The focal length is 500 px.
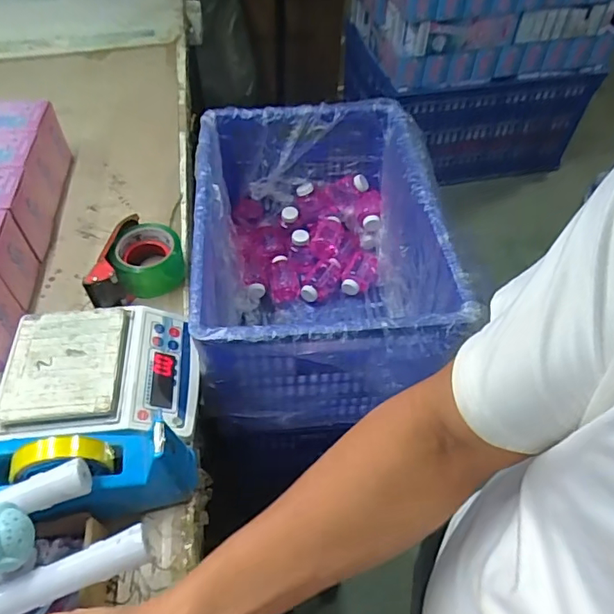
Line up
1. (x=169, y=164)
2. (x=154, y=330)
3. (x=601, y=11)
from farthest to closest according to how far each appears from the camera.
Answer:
(x=601, y=11) → (x=169, y=164) → (x=154, y=330)

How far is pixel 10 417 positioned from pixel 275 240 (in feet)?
1.949

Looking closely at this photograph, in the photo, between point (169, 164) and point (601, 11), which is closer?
point (169, 164)

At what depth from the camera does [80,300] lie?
737 millimetres

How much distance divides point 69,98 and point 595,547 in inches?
44.86

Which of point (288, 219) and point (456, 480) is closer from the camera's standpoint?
point (456, 480)

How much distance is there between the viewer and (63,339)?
603 millimetres

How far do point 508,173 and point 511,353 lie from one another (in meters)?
2.113

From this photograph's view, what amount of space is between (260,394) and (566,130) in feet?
6.348

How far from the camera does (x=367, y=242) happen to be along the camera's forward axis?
103.5 centimetres

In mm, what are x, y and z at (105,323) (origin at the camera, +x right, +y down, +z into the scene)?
(-248, 20, 620)

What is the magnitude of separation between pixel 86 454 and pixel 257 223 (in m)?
0.635

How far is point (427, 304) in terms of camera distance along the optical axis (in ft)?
2.463

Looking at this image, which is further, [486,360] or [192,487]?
[192,487]

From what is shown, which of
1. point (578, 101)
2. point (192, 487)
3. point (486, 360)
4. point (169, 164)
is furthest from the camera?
point (578, 101)

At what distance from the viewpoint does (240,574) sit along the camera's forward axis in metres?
0.305

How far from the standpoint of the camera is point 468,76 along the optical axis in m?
1.763

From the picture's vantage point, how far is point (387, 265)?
0.913 meters

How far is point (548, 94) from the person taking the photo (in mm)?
1881

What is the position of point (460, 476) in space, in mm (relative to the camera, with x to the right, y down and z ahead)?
(103, 113, 337)

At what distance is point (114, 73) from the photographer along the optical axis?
3.770 feet

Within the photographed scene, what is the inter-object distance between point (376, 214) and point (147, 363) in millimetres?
560

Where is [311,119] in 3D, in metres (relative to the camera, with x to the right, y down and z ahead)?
(0.008, -0.336, 0.906)
